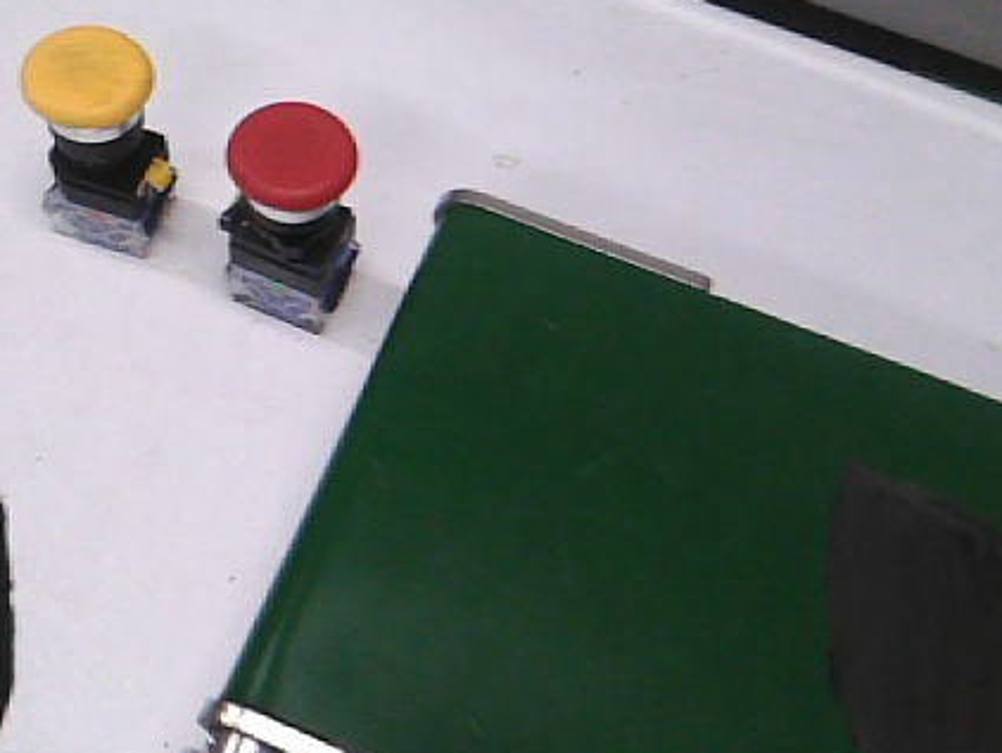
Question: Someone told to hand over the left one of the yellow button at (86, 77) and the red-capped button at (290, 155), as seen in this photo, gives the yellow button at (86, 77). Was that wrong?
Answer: no

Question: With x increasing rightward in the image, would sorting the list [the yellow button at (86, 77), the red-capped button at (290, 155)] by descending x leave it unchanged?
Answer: no

